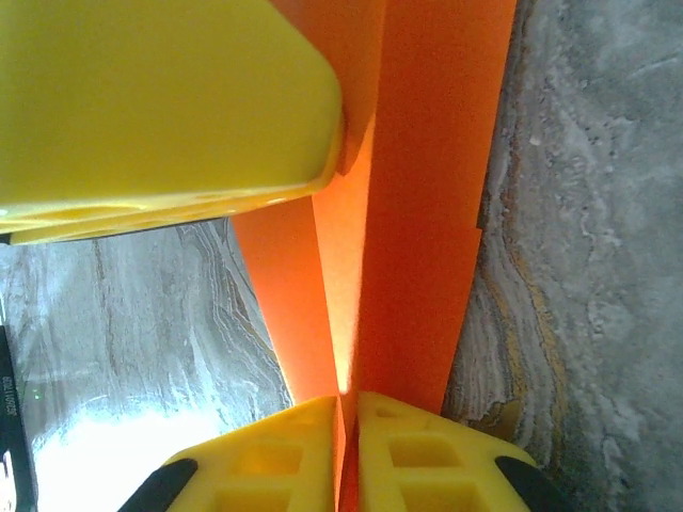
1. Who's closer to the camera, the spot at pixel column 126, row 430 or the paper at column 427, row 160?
The paper at column 427, row 160
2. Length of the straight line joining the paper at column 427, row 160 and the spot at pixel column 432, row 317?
About 31 mm
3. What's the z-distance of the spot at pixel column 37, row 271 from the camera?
About 334 mm
